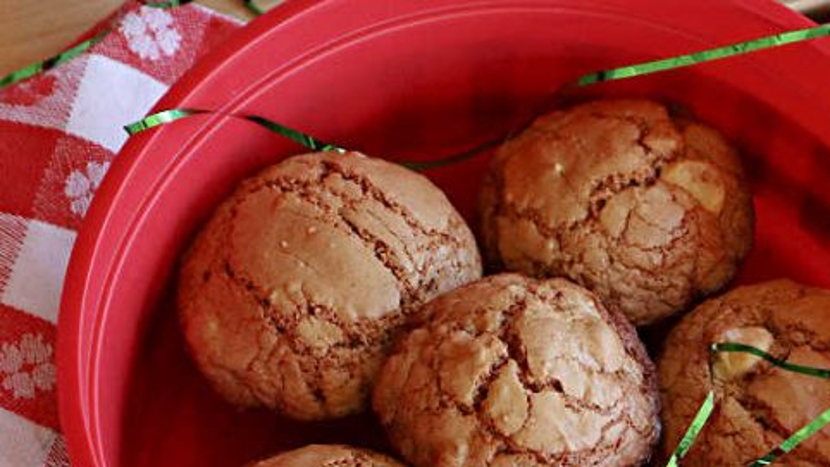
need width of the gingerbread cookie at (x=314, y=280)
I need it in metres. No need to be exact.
0.06 m
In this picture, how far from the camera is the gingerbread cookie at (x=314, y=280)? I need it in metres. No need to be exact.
0.57 m
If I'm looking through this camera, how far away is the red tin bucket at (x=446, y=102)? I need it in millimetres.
623 mm
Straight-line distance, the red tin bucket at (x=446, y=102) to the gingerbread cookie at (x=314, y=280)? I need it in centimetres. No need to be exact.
7 cm
